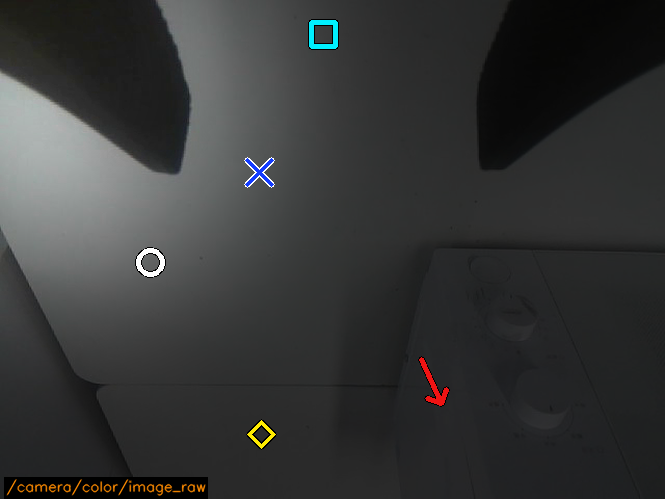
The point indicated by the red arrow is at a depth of 437 mm.
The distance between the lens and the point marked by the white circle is 515 mm.
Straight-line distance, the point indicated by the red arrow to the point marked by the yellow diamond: 378 mm.
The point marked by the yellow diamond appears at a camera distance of 740 mm.
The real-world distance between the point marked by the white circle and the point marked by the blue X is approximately 157 mm.
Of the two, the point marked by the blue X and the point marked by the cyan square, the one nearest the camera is the point marked by the cyan square.
